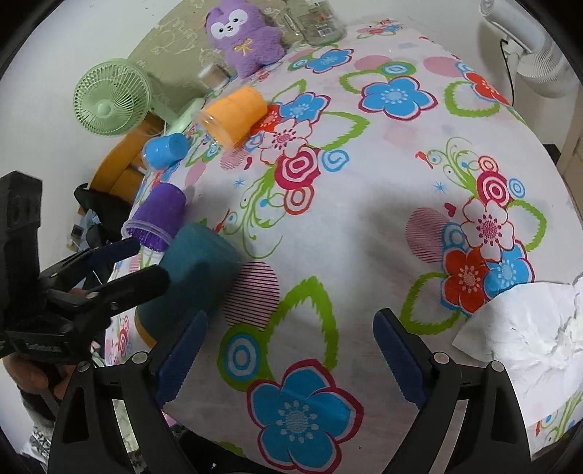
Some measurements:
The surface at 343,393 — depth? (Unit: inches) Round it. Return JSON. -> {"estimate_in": 4}
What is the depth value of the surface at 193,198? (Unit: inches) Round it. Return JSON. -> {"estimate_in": 11}
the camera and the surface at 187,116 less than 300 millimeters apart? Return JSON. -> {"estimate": false}
